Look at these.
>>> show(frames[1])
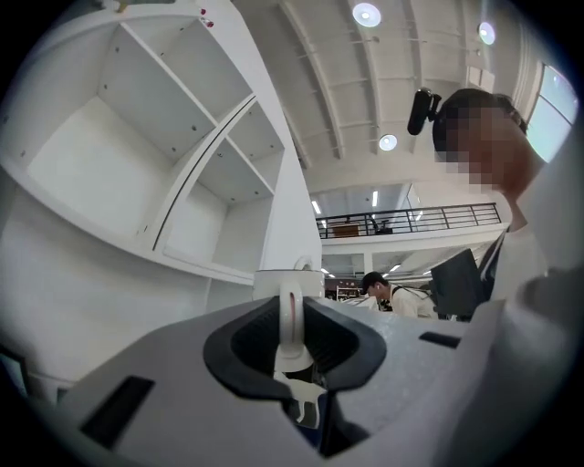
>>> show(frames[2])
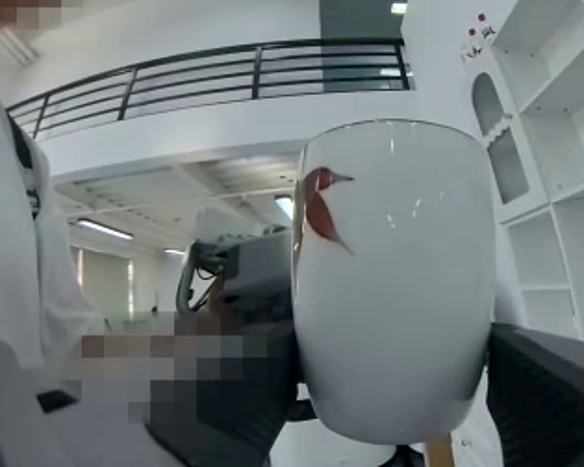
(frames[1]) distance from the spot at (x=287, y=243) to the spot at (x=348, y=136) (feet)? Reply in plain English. The segment joining the spot at (x=287, y=243) and the spot at (x=348, y=136) has a length of 19 feet.
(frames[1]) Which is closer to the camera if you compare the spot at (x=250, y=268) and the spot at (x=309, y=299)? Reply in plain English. Between the spot at (x=250, y=268) and the spot at (x=309, y=299), the lens is nearest to the spot at (x=309, y=299).
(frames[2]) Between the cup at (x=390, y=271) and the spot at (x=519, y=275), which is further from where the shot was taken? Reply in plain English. Comparing how far the spot at (x=519, y=275) and the cup at (x=390, y=271) are from the camera, the farther is the spot at (x=519, y=275).
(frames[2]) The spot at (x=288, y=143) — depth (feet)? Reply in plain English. The range from the camera to the spot at (x=288, y=143) is 8 feet.
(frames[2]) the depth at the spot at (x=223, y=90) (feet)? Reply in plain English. The estimated depth of the spot at (x=223, y=90) from the camera is 9 feet.
